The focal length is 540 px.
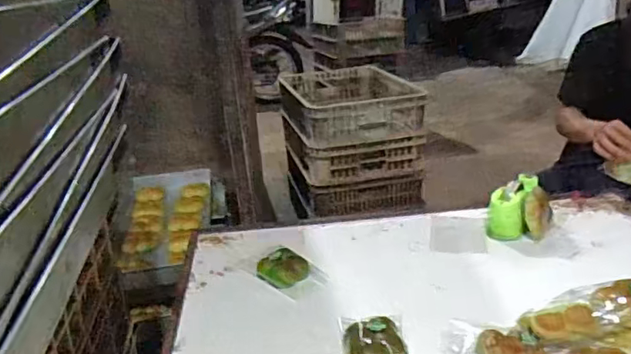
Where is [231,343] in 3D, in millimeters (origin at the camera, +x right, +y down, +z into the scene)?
(-163, 322, 1027)

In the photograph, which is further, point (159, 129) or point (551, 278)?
point (159, 129)

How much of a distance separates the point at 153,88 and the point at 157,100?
0.171 feet

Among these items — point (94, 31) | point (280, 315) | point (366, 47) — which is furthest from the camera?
point (366, 47)

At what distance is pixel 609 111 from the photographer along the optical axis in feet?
4.832

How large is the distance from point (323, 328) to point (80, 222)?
1.962ft

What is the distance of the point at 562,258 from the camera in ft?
4.167

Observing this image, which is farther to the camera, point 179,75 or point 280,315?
point 179,75

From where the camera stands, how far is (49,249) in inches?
19.27

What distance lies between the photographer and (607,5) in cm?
242.1

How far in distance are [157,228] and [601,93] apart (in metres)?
1.387

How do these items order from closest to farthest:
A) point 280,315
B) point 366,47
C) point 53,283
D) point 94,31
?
1. point 53,283
2. point 94,31
3. point 280,315
4. point 366,47

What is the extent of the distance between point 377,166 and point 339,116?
218 millimetres

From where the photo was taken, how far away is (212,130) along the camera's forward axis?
243.7cm

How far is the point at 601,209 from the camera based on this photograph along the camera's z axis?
1468mm

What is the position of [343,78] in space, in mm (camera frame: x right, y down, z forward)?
(115, -414, 2311)

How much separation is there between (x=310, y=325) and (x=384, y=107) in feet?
2.929

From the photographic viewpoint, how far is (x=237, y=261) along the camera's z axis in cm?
131.6

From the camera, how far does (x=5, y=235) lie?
39.9 cm

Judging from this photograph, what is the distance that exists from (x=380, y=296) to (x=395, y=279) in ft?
0.210

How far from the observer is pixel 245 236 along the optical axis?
146.0cm

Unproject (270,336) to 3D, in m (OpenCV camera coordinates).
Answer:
(-0.090, 0.314, 1.048)

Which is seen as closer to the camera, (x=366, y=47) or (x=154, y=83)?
(x=154, y=83)
